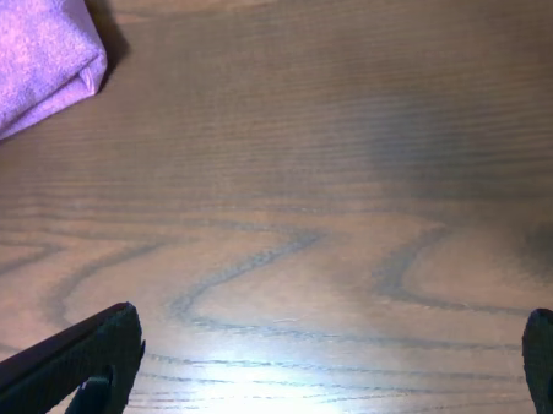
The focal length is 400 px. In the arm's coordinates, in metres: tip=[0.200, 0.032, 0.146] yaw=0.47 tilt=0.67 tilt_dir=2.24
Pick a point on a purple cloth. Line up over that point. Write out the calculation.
Purple cloth: at (22, 56)
Where the gripper would land: (368, 305)
Error right in the image: about -0.246 m
Error up in the image: about 0.171 m
Image right, in the arm's axes = (cos(yaw), sin(yaw)) = (cos(0.47), sin(0.47)) = (0.892, 0.453)
Image up, in the arm's axes = (-sin(yaw), cos(yaw)) = (-0.453, 0.892)
Move = error right * image right + error up * image up = -0.246 * (0.892, 0.453) + 0.171 * (-0.453, 0.892) = (-0.297, 0.041) m
New position = tip + move = (0.200, 0.032) + (-0.297, 0.041) = (-0.097, 0.073) m
Length of the move = sqrt((-0.297)^2 + 0.041^2) = 0.300 m
Already lined up (within 0.02 m)? 0.300 >= 0.02, so no
